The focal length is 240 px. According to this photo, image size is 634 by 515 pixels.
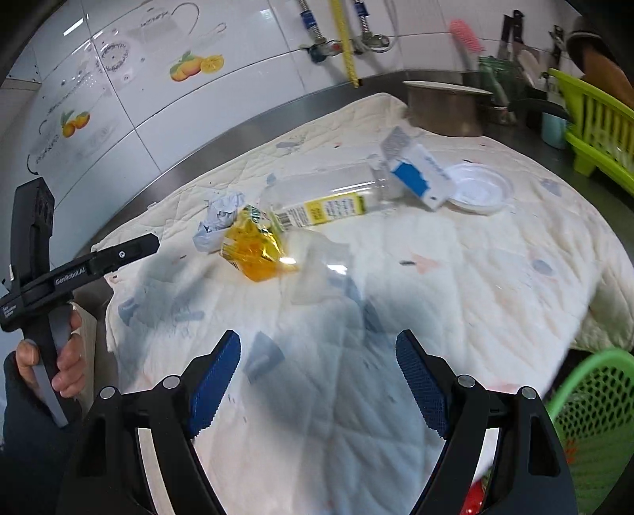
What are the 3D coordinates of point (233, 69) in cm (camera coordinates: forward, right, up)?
(31.4, -15.0, 36.4)

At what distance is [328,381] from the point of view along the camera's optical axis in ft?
0.531

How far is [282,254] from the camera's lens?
9.45 inches

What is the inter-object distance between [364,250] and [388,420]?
15.5 cm

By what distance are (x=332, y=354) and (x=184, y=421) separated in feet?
0.431

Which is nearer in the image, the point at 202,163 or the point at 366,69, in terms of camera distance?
the point at 202,163

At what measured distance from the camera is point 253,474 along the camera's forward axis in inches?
4.86

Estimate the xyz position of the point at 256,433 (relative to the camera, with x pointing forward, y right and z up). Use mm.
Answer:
(147, -44, -121)

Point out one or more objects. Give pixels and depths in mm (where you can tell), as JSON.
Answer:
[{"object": "quilted cloth", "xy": [495, 300], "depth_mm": 154}, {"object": "yellow wrapper", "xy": [257, 250], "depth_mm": 232}, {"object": "carton", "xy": [416, 174], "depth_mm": 205}, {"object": "cup", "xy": [323, 273], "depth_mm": 230}, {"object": "clear round lid", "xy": [477, 187]}, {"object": "green mesh basket", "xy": [590, 419]}]

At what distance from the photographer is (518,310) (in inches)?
5.51

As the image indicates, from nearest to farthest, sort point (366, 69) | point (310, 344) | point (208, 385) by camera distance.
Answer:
point (208, 385) → point (310, 344) → point (366, 69)

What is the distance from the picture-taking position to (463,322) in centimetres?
15.5

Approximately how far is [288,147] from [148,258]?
335mm

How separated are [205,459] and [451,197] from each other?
33.6 centimetres

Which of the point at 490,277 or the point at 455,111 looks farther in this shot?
the point at 455,111

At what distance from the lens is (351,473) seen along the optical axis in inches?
4.40

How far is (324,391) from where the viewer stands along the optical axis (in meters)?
0.157

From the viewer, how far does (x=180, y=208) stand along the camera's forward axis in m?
0.372
